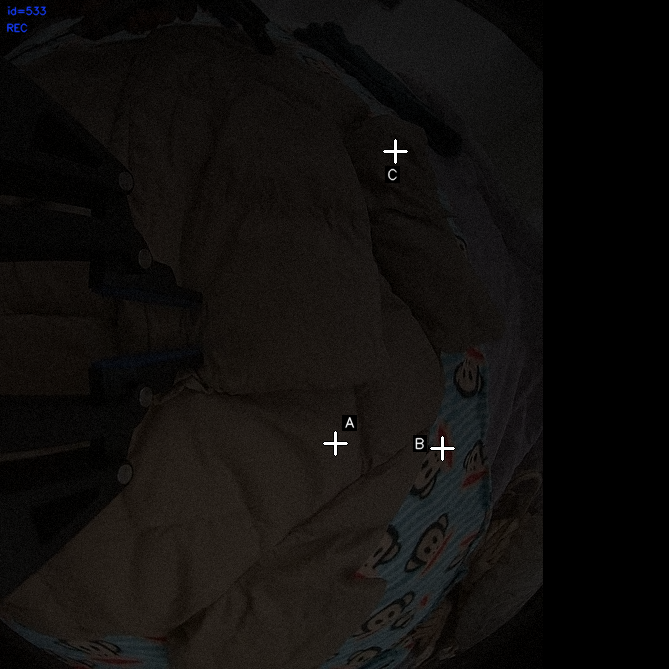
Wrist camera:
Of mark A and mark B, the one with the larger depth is mark B.
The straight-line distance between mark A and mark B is 174 mm.
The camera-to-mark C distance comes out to 142 mm.
